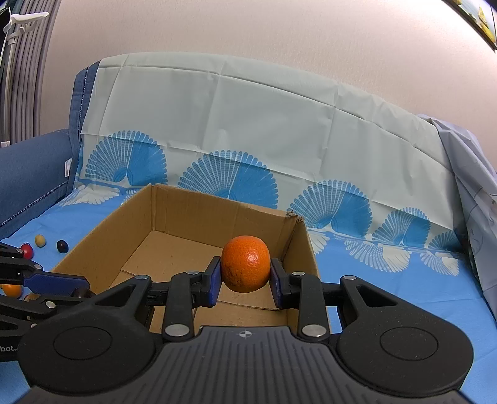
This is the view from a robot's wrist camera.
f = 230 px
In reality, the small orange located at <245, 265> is three centimetres wide.
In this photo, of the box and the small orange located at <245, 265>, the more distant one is the box.
